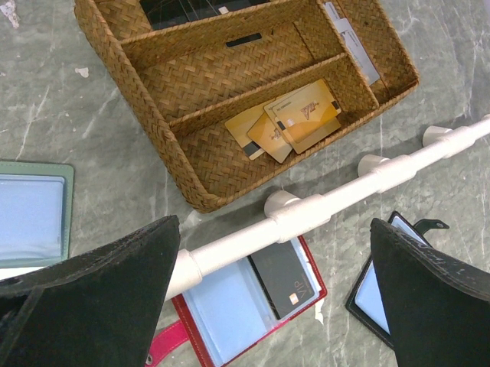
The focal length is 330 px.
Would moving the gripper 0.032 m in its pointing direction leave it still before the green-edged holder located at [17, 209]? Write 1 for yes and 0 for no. 1
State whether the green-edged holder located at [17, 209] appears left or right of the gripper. Left, I think.
